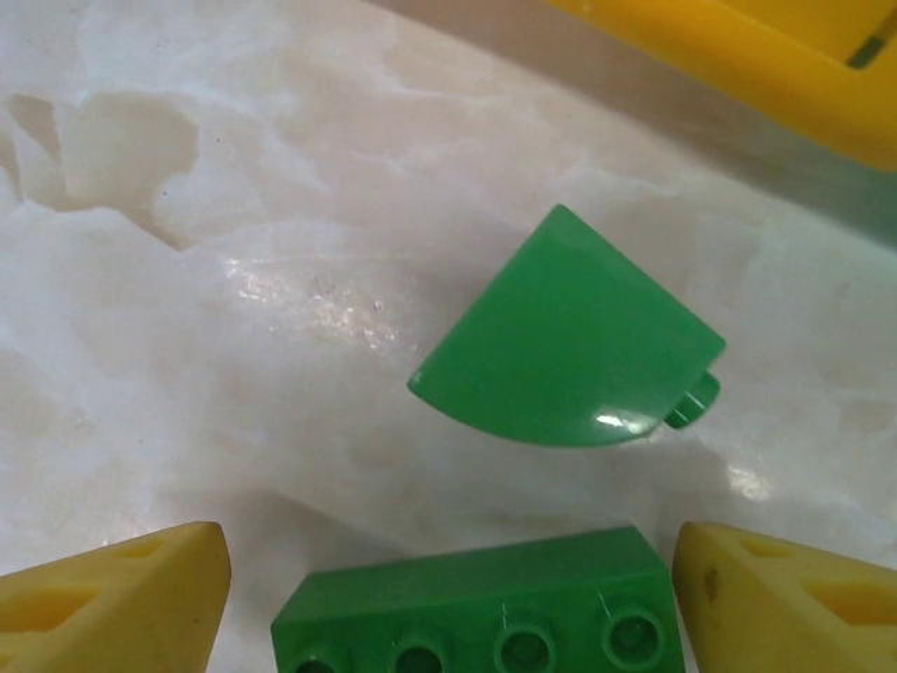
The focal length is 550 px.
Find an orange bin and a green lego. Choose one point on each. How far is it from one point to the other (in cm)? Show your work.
Orange bin: pixel (810, 62), depth: about 6.8 cm
Green lego: pixel (578, 603), depth: about 8.4 cm
Offset across the image: about 7.9 cm
Depth offset = 8.4 - 6.8 = 1.6 cm
Straight-line distance = sqrt(offset across the image^2 + depth offset^2) = sqrt(7.9^2 + 1.6^2) = 8.1 cm
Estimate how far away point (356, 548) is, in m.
0.10
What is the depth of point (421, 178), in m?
0.10
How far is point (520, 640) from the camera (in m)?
0.08
